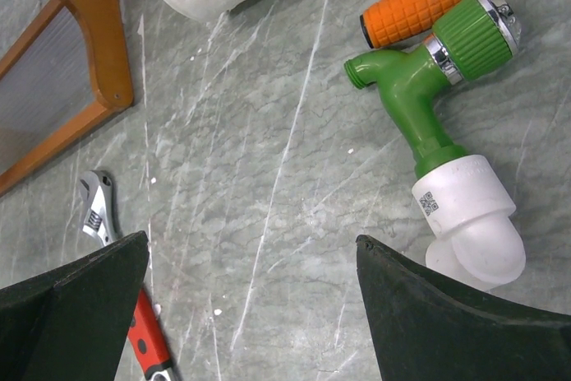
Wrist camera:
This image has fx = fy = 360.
the red handle ahead of fingertips along the gripper's pointing direction: 3 centimetres.
the green tap fitting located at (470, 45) along-axis offset from the gripper tips: 8 centimetres.
the red handle L-R distance from jaws: Left by 10 centimetres.
the green tap fitting side relative to gripper (left/right): Right.
